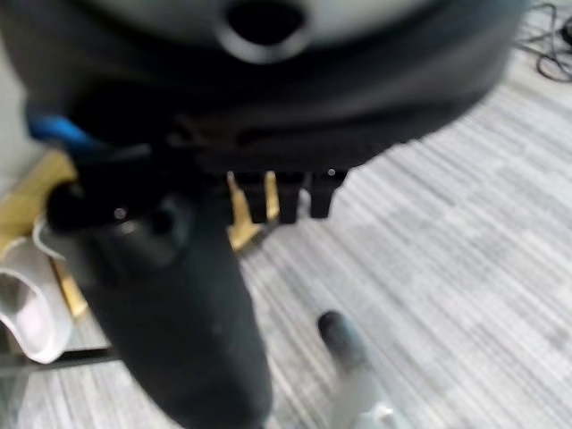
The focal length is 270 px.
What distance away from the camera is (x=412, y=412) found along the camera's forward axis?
46.2 centimetres

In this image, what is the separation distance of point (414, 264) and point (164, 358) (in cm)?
55.1

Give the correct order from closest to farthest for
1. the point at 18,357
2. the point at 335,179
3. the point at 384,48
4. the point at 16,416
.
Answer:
the point at 384,48 → the point at 335,179 → the point at 18,357 → the point at 16,416

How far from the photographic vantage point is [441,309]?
0.493 m

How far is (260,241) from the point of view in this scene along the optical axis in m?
0.646

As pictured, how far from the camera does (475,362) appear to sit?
0.453m

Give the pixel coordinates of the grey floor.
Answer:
(446, 259)

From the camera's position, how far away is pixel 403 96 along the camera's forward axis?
0.170 feet

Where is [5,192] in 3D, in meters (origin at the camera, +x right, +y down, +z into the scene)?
(-0.484, -0.053, 0.453)

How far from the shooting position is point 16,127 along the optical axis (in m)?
0.401

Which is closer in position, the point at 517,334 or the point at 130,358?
the point at 130,358

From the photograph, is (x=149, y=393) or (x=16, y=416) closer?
(x=149, y=393)

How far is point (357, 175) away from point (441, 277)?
274 millimetres

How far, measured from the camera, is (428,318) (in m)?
0.494

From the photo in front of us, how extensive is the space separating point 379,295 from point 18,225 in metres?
0.679

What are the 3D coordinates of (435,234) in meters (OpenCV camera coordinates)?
(0.305, 0.023, 0.534)

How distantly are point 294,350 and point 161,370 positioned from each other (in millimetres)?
537

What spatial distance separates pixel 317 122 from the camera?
52mm
